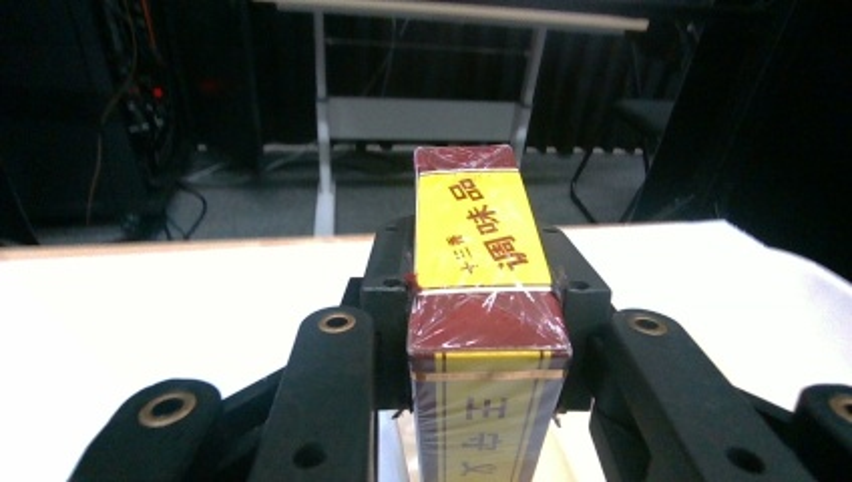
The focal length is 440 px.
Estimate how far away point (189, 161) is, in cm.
189.3
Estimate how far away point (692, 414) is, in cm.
5.3
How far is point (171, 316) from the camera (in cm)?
28.8
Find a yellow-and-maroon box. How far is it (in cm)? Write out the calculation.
Position in the image: (489, 346)
Opposite edges: (409, 314), (560, 311)
Size in pixels = √((560 − 409)² + (314 − 311)²) = 151 px
True size ≈ 2.5 cm
Distance = focal length × true size / size in pixels = 440 × 2.5 / 151 = 7.3 cm
